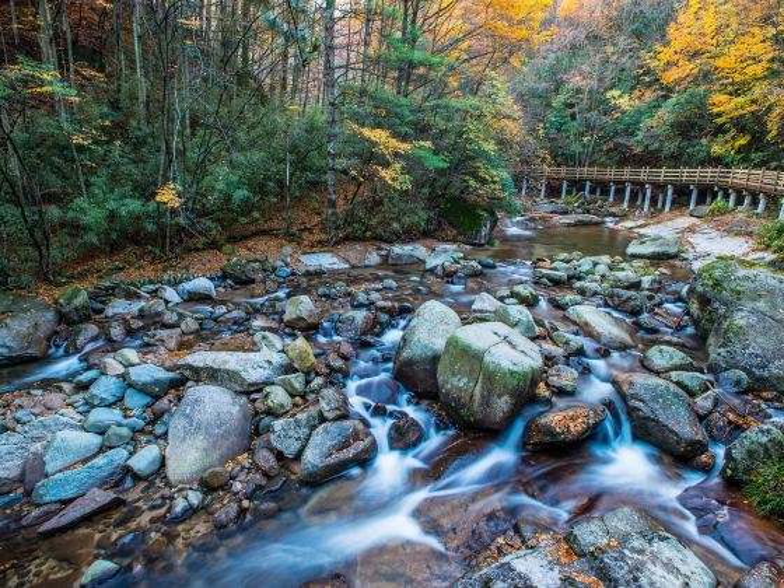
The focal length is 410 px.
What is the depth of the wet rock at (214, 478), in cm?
388.9
